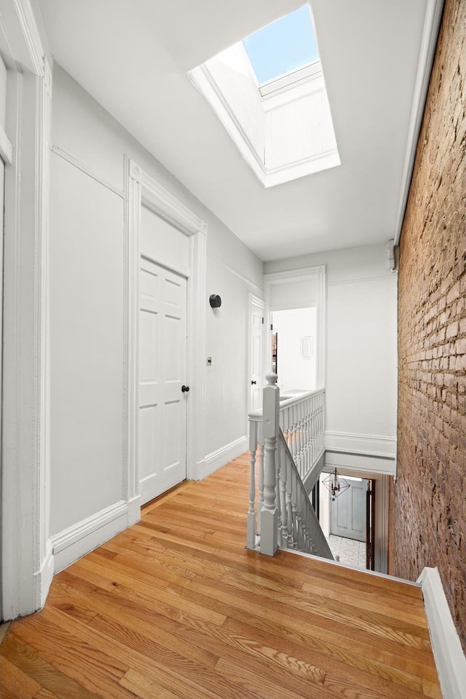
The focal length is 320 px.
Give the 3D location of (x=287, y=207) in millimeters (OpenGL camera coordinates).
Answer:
(557, 1453, -3320)

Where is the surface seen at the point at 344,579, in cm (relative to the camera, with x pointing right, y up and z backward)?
(56, -116, -164)

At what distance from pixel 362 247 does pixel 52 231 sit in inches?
150

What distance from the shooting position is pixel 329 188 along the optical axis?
297 centimetres

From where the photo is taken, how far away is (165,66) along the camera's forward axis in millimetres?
1759

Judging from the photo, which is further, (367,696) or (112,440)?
(112,440)

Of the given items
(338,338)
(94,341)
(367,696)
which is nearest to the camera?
(367,696)

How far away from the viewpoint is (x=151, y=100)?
1.98 meters

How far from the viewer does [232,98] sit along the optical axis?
7.32 ft

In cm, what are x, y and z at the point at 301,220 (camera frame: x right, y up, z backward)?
(76, 144, -359)

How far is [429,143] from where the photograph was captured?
1.70 m

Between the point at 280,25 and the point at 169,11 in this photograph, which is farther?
the point at 280,25

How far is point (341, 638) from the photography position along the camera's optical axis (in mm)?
1282

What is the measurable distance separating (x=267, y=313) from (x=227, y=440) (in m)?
2.06

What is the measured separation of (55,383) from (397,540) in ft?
10.7

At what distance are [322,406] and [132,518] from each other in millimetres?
2806

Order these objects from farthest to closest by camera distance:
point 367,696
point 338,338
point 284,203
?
point 338,338
point 284,203
point 367,696

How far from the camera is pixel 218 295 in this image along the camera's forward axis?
338 cm

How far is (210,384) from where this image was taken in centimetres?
333

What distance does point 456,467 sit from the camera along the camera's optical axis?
1110 mm

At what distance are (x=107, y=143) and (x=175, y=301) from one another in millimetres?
1243

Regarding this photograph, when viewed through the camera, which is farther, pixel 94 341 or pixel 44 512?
pixel 94 341

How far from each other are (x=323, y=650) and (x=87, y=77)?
297 centimetres
